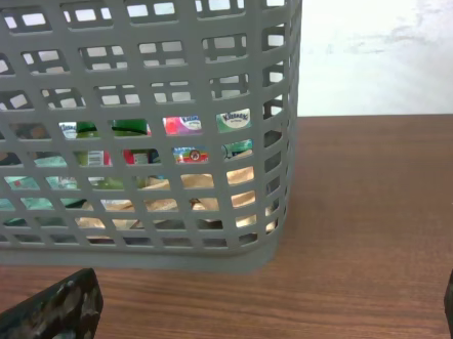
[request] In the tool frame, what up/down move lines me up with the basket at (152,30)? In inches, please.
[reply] It's 2.5 in up in the gripper's frame.
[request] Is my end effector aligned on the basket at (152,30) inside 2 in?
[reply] No
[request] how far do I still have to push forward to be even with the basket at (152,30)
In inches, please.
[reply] 4.6 in from the fingertips.
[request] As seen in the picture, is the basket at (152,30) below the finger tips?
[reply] No.
